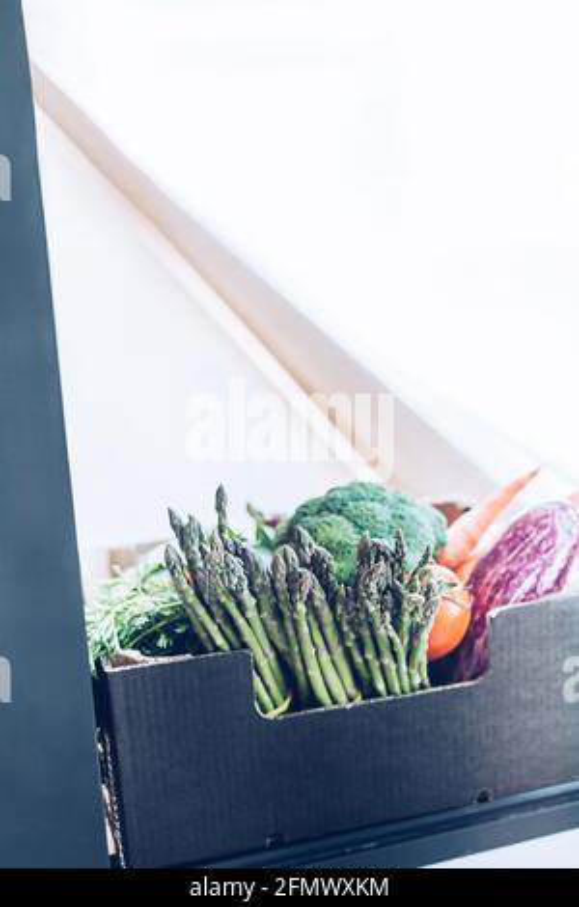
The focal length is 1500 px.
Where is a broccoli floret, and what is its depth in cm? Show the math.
Position in the image: (367, 518)
Edge pixels: (286, 522), (444, 525)
Apparent span = √((444 - 286)² + (525 - 522)²) = 158 px
Physical span ≈ 12.7 cm
Distance = focal length · physical span / apparent span = 1500 · 12.7 / 158 = 120.6 cm
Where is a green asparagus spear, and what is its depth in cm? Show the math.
Position in the image: (244, 628)
Edge pixels: (209, 552), (280, 705)
Apparent span = √((280 - 209)² + (705 - 552)²) = 169 px
Physical span ≈ 13.1 cm
Distance = focal length · physical span / apparent span = 1500 · 13.1 / 169 = 116.3 cm
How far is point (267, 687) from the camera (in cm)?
116.6
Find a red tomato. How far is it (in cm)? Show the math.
Position in the image: (450, 616)
Edge pixels: (442, 657), (456, 576)
Apparent span = √((456 - 442)² + (657 - 576)²) = 82 px
Physical span ≈ 6.7 cm
Distance = focal length · physical span / apparent span = 1500 · 6.7 / 82 = 122.6 cm
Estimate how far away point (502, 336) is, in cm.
127.0
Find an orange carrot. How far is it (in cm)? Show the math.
Position in the image: (479, 522)
Edge pixels: (441, 562), (537, 467)
Apparent span = √((537 - 441)² + (562 - 467)²) = 135 px
Physical span ≈ 11.8 cm
Distance = focal length · physical span / apparent span = 1500 · 11.8 / 135 = 131.1 cm
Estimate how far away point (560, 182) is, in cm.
123.8
